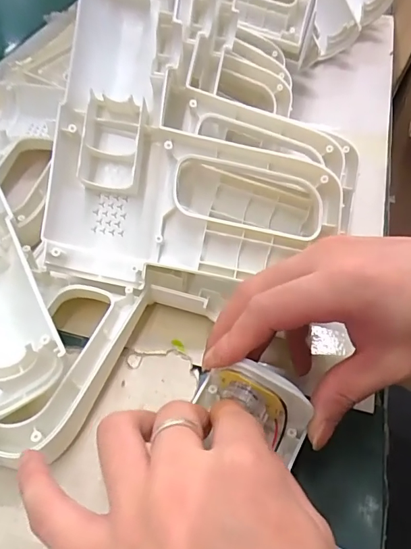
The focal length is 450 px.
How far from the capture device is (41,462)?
0.195m

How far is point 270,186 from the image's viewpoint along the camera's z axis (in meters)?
0.308

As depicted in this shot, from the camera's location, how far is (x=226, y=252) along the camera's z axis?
0.964 feet

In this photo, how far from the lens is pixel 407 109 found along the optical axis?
0.567 m

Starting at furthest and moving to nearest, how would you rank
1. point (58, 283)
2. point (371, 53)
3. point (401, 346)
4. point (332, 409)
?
point (371, 53) > point (58, 283) > point (332, 409) > point (401, 346)

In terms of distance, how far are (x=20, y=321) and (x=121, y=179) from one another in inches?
4.34

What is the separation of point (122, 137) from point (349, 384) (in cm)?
21.5

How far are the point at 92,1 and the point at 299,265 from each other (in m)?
0.228

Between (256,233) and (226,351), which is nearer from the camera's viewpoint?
(226,351)

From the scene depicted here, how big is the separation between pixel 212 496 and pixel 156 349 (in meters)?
0.159

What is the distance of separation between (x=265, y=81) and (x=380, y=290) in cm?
26.1

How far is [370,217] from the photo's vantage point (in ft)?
1.306

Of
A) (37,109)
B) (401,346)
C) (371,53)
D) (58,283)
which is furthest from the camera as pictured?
(371,53)

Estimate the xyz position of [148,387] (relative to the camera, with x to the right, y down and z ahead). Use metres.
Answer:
(-0.035, 0.069, 0.276)

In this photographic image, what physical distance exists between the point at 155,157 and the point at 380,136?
0.270 meters

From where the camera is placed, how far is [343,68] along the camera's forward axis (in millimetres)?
565

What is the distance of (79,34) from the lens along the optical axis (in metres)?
0.298

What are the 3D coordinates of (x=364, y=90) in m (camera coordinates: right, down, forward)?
(0.188, -0.217, 0.519)

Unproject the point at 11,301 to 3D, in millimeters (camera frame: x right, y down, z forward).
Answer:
(-117, 16, 274)

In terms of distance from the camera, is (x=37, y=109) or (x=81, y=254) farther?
(x=37, y=109)

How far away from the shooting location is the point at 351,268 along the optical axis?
196 mm

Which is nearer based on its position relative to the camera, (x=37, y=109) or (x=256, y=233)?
(x=256, y=233)

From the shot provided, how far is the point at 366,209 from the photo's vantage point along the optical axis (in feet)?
1.326
